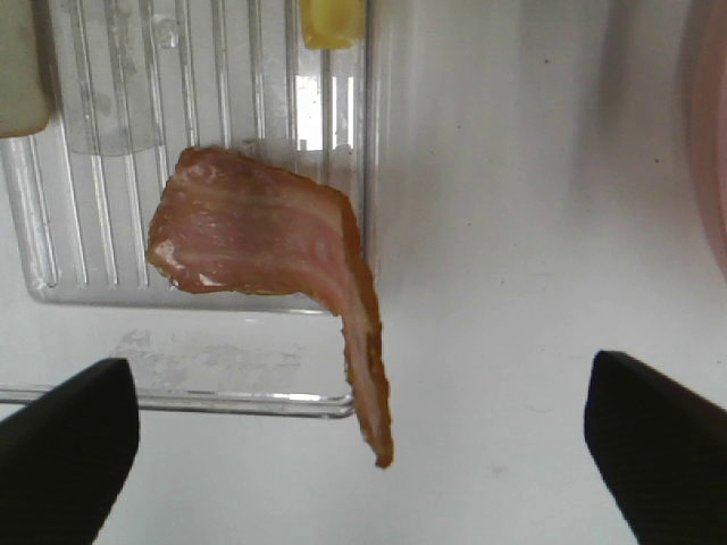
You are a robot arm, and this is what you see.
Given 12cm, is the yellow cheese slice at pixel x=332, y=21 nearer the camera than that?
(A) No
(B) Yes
A
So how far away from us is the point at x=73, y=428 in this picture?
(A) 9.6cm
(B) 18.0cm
A
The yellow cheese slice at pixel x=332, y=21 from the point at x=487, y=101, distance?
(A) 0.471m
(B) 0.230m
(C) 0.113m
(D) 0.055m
D
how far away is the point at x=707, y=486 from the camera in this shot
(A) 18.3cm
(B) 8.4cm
B
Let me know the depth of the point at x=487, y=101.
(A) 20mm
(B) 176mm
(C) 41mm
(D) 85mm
B
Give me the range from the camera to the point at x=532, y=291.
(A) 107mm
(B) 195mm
B
